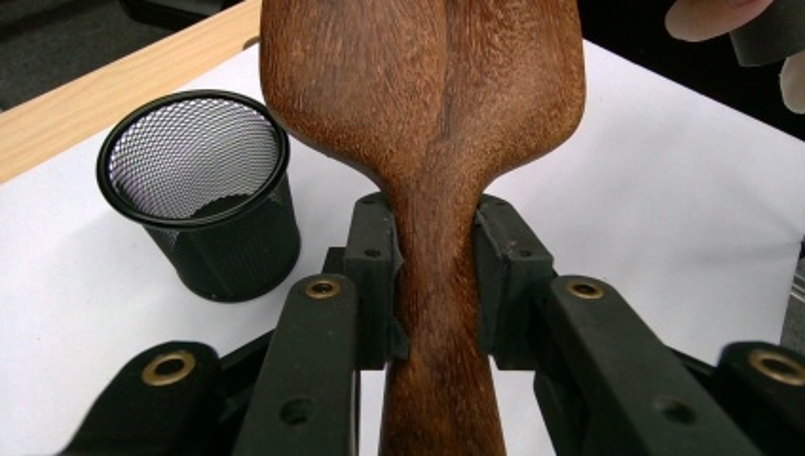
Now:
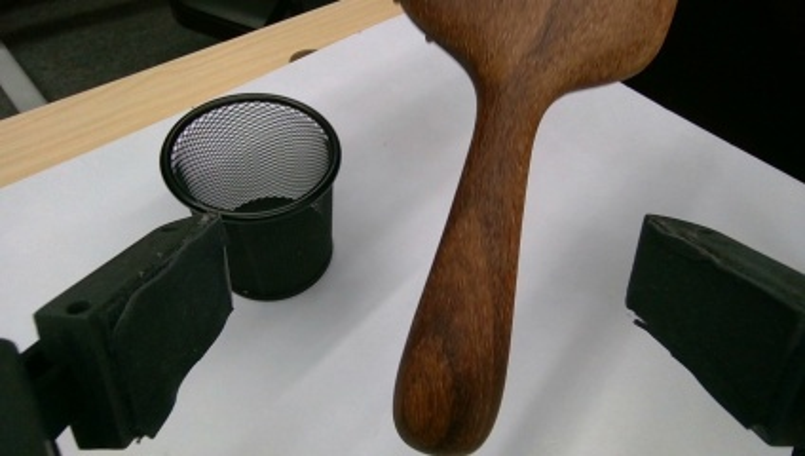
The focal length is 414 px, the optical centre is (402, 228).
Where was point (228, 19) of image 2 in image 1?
[182, 9]
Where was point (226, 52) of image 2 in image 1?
[175, 45]
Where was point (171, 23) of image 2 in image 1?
[127, 17]
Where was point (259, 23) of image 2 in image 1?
[213, 10]
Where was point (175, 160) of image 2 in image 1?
[114, 171]
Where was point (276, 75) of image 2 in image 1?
[227, 65]
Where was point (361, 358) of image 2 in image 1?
hidden
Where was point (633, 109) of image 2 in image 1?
[601, 64]
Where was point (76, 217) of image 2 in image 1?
[31, 237]
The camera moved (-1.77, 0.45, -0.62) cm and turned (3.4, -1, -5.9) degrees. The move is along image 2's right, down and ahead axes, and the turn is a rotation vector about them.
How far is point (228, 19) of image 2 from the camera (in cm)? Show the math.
Match in image 1: (182, 9)
Lens distortion: small
Corrected for the turn = (182, 9) rotated by (-3.4, 1, 5.9) degrees = (219, 21)
Shift in x = 219 − 228 = -9 px, too small to triangulate
Estimated depth ≈ 82.8 cm
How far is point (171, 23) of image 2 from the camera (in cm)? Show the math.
Match in image 1: (127, 17)
Lens distortion: small
Corrected for the turn = (127, 17) rotated by (-3.4, 1, 5.9) degrees = (166, 24)
Shift in x = 166 − 171 = -5 px, too small to triangulate
Estimated depth ≈ 147.6 cm
